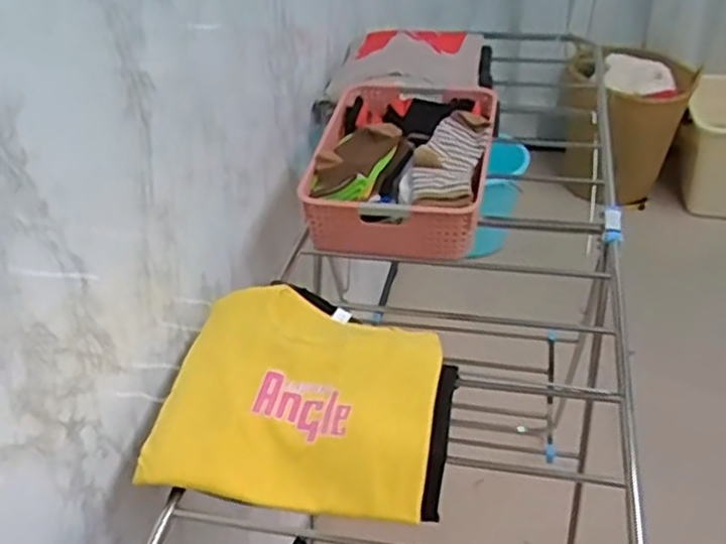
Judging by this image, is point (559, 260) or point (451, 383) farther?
point (559, 260)

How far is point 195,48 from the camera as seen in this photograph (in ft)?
2.93

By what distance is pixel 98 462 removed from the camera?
0.78 metres

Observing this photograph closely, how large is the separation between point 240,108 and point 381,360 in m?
0.43

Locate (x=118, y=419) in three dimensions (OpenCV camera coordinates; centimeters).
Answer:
(-26.3, 15.9, 81.4)

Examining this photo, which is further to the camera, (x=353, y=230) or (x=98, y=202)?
(x=353, y=230)

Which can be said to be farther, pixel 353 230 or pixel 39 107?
pixel 353 230

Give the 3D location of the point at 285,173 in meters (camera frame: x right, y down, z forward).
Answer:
(-0.132, -0.168, 1.297)

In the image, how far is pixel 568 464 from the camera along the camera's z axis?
123.8cm

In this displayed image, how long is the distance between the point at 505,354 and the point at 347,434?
74.9 centimetres

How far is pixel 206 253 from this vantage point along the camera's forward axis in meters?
0.99

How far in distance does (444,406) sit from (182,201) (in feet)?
1.28

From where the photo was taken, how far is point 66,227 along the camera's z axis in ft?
2.26

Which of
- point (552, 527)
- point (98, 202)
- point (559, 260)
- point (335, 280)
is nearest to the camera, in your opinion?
point (98, 202)

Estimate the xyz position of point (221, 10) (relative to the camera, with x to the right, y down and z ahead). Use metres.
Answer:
(-0.180, -0.332, 0.960)

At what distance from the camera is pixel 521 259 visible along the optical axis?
1192 millimetres

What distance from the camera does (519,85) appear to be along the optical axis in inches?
70.42

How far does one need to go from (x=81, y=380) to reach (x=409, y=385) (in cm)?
33.5

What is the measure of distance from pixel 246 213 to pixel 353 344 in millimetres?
335

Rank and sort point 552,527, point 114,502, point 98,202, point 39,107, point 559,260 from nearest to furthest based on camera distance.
point 39,107, point 98,202, point 114,502, point 559,260, point 552,527

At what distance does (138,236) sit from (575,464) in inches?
31.04

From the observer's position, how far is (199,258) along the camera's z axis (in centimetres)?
96.3

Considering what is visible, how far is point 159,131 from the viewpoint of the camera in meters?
0.84
